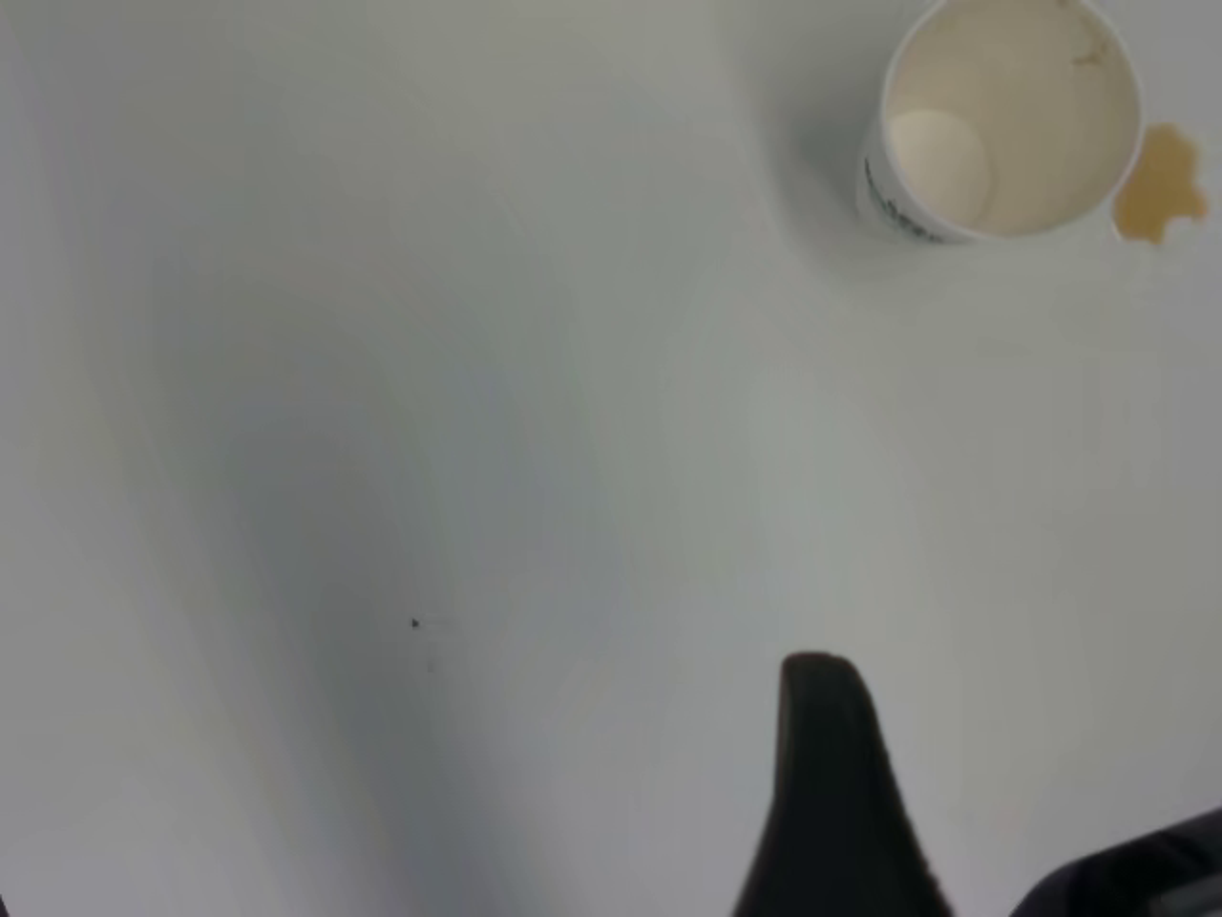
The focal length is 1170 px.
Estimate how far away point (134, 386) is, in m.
0.515
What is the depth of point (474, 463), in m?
0.519
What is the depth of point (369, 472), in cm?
51.8
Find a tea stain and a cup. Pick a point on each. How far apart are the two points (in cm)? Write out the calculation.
Tea stain: pixel (1159, 191), depth ≈ 52.2 cm
Cup: pixel (1003, 134), depth ≈ 50.8 cm
Gap across the image ≈ 7.7 cm
Depth gap = 52.2 - 50.8 = 1.4 cm
Straight-line distance = √(gap across the image² + depth gap²) = √(7.7² + 1.4²) = 7.8 cm
